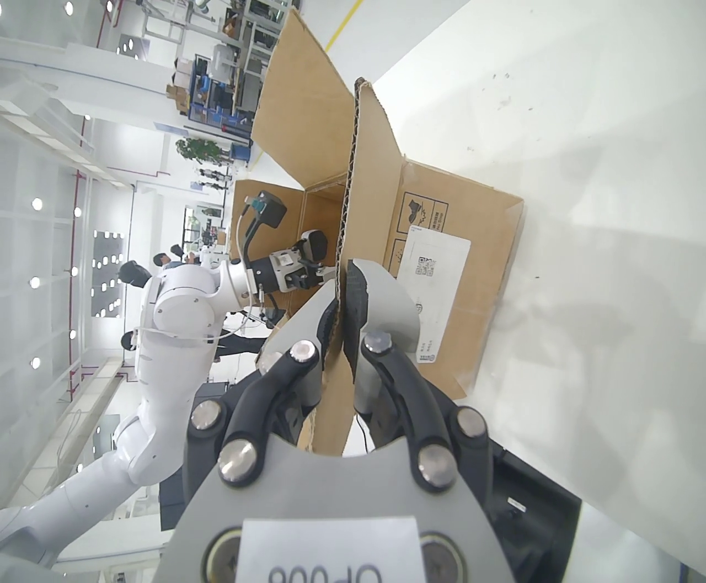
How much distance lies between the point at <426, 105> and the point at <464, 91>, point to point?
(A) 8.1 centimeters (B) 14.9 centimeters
(A)
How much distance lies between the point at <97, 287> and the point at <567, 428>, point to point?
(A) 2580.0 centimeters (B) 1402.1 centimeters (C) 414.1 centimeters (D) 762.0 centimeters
(D)
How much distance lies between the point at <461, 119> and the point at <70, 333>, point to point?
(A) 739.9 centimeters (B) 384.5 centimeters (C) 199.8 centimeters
(A)
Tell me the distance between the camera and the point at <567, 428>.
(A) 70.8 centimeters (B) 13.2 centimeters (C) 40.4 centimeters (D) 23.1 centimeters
(D)
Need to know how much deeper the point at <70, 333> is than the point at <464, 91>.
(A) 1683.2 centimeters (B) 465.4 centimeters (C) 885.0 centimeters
(B)
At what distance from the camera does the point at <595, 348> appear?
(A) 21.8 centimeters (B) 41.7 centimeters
(A)
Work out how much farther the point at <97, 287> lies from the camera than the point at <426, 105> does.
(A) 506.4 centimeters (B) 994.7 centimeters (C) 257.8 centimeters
(A)
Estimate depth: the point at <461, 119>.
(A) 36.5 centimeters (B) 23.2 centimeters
(A)
